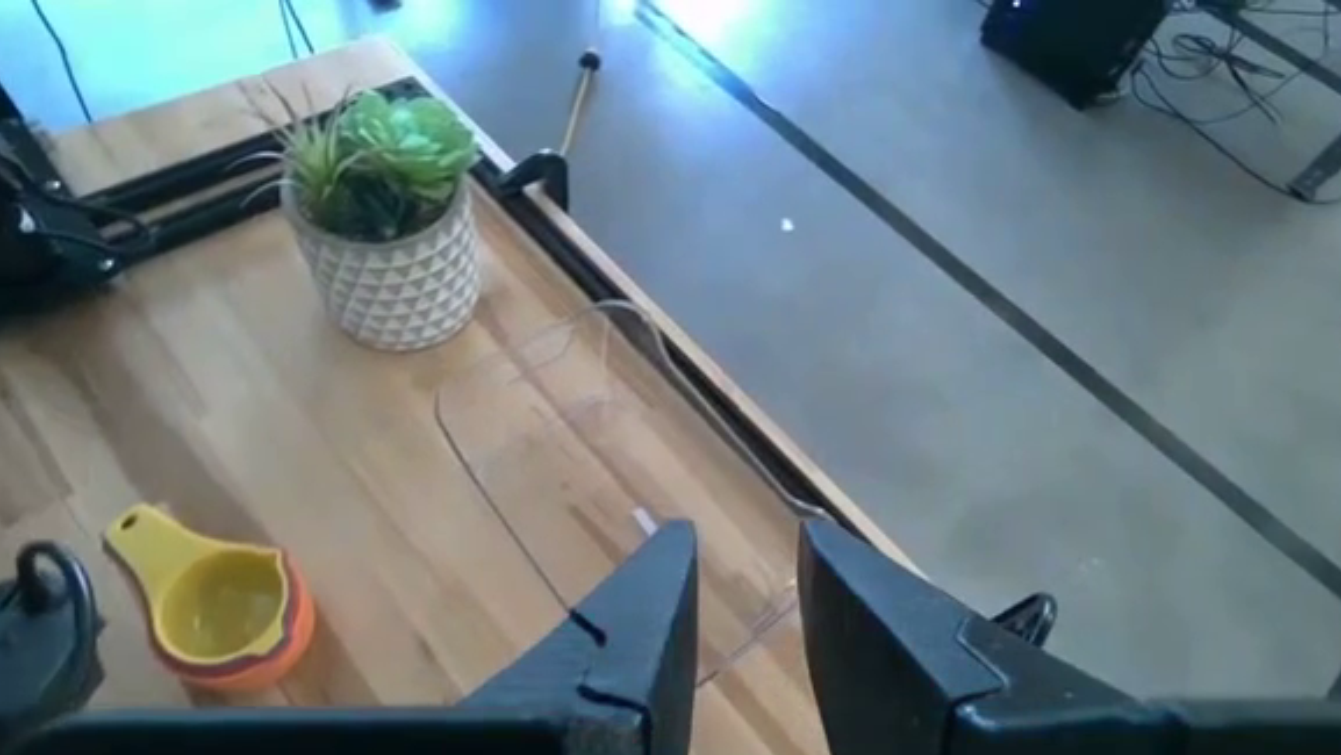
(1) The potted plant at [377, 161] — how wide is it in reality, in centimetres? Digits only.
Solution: 12.5
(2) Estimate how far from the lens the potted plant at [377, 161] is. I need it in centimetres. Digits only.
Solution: 51.0
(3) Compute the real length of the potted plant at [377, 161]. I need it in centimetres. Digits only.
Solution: 19.2
